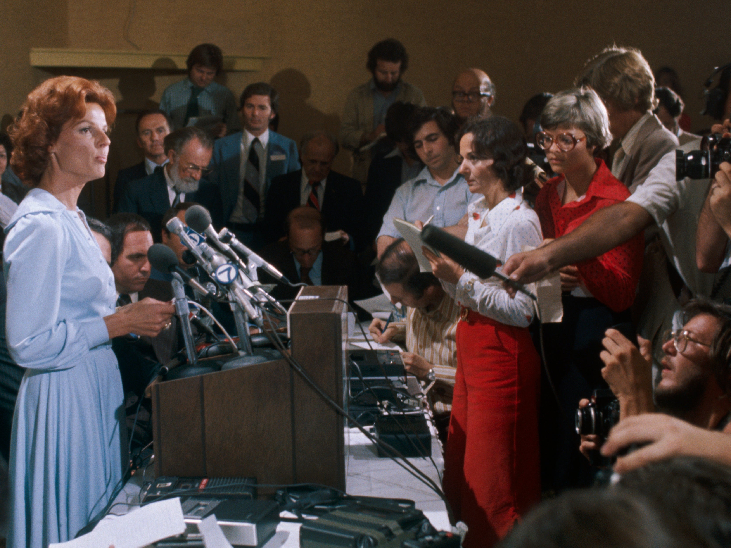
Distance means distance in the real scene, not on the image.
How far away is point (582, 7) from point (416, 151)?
289cm

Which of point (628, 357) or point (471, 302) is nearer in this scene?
point (628, 357)

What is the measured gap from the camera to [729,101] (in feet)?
8.50

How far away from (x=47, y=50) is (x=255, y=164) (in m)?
1.80

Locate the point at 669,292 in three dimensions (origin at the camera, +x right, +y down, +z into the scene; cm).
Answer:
(90, 6, 259)

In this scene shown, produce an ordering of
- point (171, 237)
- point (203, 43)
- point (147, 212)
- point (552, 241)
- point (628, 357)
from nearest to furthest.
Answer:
1. point (628, 357)
2. point (552, 241)
3. point (171, 237)
4. point (147, 212)
5. point (203, 43)

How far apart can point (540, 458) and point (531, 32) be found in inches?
162

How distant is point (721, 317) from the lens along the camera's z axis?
6.03 ft

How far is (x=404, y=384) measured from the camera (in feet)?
8.21

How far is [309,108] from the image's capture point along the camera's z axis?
6.16 metres

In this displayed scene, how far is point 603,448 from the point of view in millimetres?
1061

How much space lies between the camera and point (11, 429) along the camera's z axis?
2183mm

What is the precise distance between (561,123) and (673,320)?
0.64 metres

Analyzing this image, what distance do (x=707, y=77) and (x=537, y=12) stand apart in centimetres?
124

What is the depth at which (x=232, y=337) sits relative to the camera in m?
2.43

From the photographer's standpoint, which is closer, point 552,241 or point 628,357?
point 628,357

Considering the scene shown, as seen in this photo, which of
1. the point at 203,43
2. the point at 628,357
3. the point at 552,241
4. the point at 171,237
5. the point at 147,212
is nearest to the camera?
the point at 628,357

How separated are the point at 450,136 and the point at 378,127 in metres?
1.46

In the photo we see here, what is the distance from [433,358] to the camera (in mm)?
2891

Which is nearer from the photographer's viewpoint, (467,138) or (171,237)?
(467,138)

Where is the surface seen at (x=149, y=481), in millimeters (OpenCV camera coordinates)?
(-456, 437, 1776)

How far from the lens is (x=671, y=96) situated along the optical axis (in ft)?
12.8

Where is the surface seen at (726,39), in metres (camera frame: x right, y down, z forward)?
(2.48, -1.62, 6.12)
